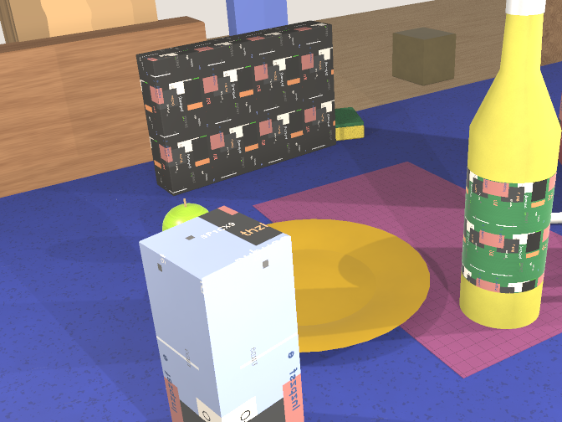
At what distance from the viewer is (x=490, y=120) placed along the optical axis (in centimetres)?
55.3

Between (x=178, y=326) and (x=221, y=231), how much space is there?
67mm

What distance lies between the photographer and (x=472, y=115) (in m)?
1.184

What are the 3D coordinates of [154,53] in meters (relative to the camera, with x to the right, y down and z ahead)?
(-0.173, -0.216, 0.908)

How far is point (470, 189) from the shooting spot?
23.31 inches

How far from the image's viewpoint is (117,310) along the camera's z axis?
699 mm

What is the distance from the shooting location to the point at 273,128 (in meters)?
1.013

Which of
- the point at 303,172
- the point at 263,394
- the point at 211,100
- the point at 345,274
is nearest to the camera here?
the point at 263,394

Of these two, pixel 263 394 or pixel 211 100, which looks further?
pixel 211 100

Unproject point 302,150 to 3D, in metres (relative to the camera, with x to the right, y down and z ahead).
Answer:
(0.034, -0.097, 1.059)

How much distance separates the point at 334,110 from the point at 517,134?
54.9cm

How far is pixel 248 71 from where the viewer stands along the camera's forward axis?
0.955 metres

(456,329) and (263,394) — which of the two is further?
(456,329)

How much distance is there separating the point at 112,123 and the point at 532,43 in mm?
1587

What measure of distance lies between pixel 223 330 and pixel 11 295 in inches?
16.81

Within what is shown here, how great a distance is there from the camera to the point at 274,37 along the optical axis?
96.1 cm

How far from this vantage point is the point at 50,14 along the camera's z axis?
1.882m
